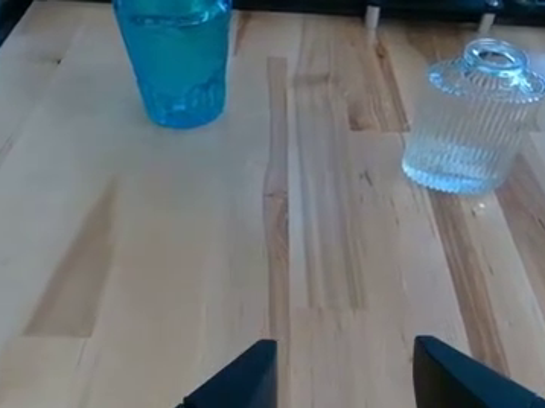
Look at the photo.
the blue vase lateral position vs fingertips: left 3 inches
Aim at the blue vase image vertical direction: up
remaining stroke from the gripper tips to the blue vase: 9 inches
